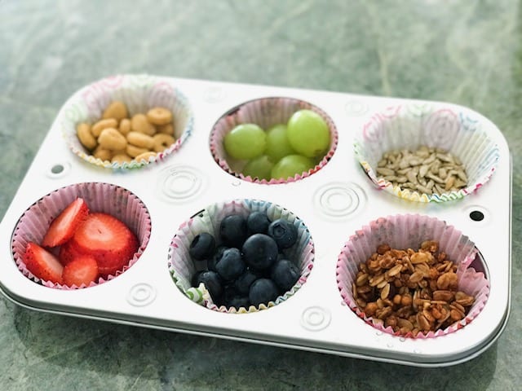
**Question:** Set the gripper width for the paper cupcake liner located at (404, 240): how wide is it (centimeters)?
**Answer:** Somewhere near 7.1 cm.

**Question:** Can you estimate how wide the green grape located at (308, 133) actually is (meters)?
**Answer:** 0.021 m wide.

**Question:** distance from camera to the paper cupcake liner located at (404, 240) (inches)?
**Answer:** 20.9 in from the camera.

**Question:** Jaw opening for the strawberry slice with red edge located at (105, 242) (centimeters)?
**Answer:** Around 3.0 cm, I'd say.

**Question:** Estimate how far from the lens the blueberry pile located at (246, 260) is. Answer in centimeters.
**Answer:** Around 51.2 cm.

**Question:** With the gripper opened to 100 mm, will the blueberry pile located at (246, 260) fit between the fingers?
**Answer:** yes

